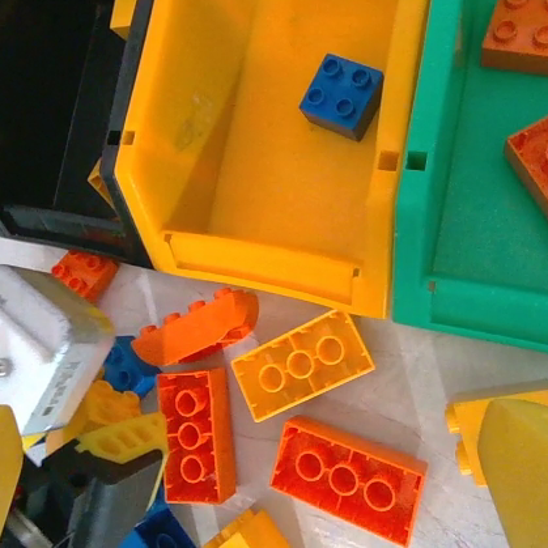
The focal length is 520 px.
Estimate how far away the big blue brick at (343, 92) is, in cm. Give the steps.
Actual span ≈ 3.4 cm
Edges: (329, 130), (356, 63)
Span in pixels = √((356 - 329)² + (130 - 63)²) = 72 px
Depth = focal length × actual span / span in pixels = 520 × 3.4 / 72 = 24.6 cm
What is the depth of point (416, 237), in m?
0.181
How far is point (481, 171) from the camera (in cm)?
23.6
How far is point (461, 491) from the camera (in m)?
0.225
